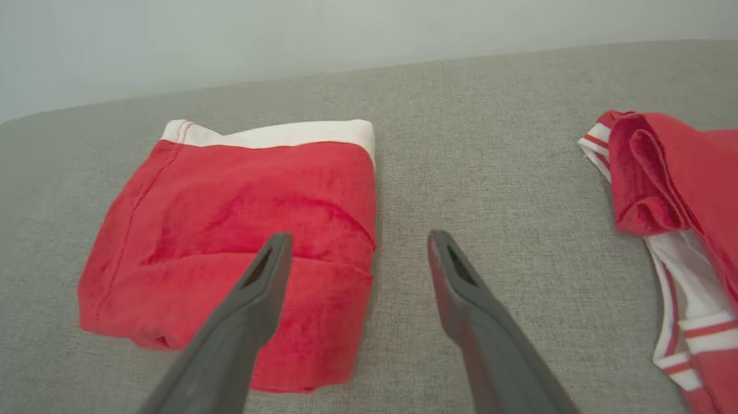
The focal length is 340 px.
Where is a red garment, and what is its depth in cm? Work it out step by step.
Pixel: (221, 191)
Edge pixels: (89, 256), (372, 256)
Size in pixels = 372 − 89 = 283 px
Real size ≈ 16.1 cm
Depth = focal length × real size / size in pixels = 340 × 16.1 / 283 = 19.3 cm
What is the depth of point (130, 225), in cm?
19.3
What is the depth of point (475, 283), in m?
0.087
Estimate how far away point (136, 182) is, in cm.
21.1
